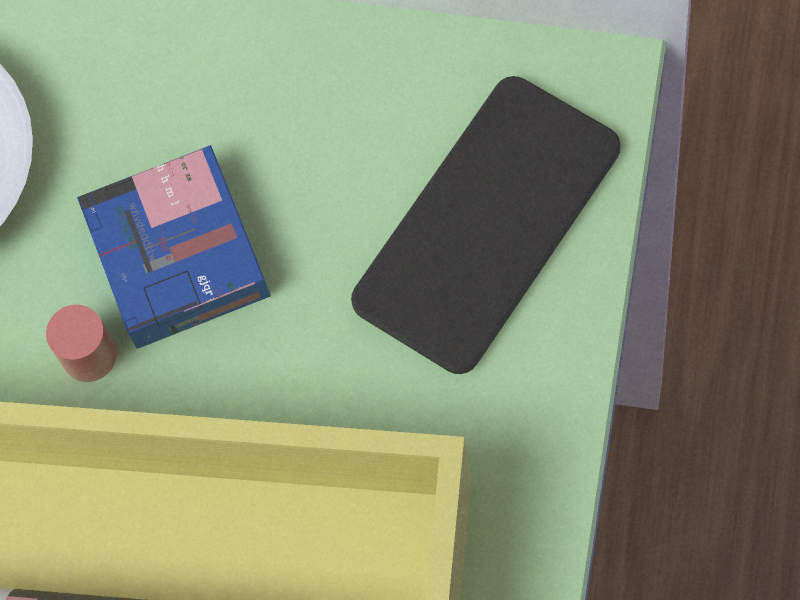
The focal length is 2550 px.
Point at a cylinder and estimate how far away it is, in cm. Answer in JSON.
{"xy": [81, 343], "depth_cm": 125.4}
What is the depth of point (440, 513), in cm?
117.5
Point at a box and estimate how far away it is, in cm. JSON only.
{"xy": [173, 247], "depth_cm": 127.9}
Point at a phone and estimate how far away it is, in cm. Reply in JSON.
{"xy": [485, 224], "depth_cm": 129.0}
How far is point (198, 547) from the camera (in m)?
1.252
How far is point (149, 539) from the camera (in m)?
1.256
